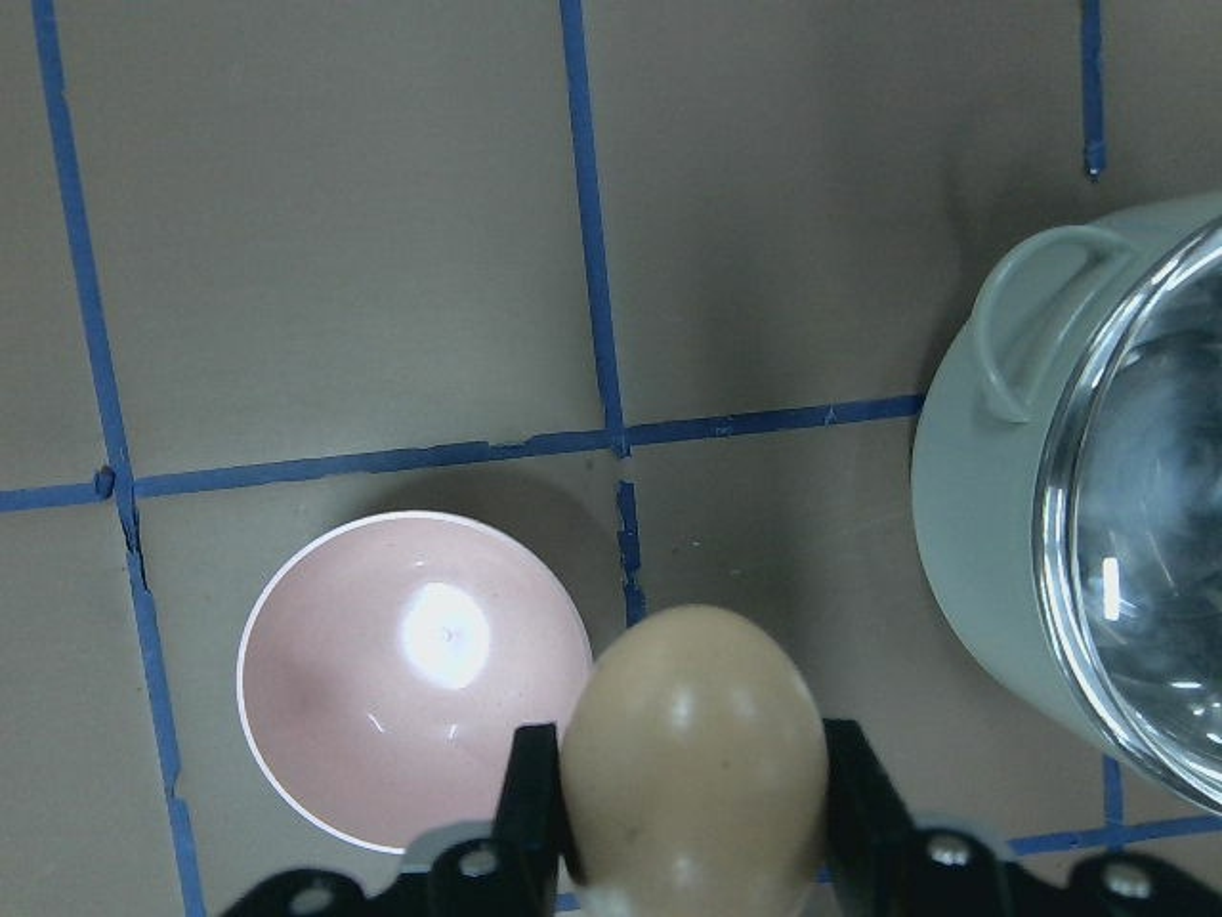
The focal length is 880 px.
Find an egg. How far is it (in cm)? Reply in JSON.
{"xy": [694, 753], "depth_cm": 13.5}
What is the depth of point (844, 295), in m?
0.424
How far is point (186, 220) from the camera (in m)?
0.409
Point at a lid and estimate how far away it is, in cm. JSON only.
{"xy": [1131, 476], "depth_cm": 40.2}
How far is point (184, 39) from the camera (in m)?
0.399
